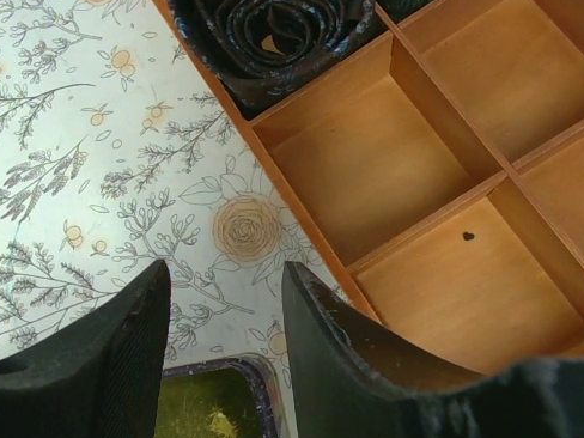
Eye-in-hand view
What's the distance to the point at (564,166) from the camera position? (in cm) Answer in JSON. -> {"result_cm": 28}
What's the distance to the point at (449,310) from the camera position? (in cm) Answer in JSON. -> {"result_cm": 27}
What's the distance to the point at (344,59) from the camera position? (in cm) Answer in JSON. -> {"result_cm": 25}
What's the distance to the point at (351,378) from the camera position? (in cm) Answer in JSON. -> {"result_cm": 7}
